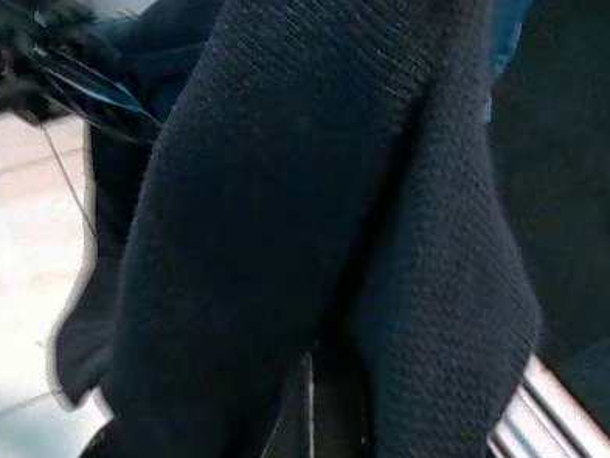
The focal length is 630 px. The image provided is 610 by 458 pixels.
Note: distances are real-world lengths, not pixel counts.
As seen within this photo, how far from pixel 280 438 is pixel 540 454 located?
3.457 ft

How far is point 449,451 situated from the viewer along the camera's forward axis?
0.208ft

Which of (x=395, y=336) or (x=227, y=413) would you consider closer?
(x=395, y=336)

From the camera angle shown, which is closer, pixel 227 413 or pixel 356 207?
pixel 356 207

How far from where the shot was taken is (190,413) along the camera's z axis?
0.399ft

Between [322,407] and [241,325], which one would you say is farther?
[241,325]

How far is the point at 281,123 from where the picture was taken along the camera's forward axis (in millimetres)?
85

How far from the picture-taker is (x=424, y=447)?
0.064 m

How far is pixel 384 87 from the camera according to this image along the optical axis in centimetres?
7.6

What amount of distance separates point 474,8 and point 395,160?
0.020 meters

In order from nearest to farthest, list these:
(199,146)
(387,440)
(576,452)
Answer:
(387,440)
(199,146)
(576,452)

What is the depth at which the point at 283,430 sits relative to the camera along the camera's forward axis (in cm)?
7.2

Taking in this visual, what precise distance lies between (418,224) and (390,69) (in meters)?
0.018

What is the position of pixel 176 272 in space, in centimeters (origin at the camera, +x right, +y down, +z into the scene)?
(-2.2, 0.8, 10.8)

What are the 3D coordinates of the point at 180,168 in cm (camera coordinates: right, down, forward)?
(-1.9, -0.9, 9.8)

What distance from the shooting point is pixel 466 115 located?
0.075 metres

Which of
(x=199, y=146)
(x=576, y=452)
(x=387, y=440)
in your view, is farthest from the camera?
(x=576, y=452)

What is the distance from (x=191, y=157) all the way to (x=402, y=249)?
0.038 meters

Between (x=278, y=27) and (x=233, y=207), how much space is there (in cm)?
2.8

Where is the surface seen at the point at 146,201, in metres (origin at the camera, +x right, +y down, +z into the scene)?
(-0.026, -0.005, 0.106)

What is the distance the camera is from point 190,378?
4.59 inches

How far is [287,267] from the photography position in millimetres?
97
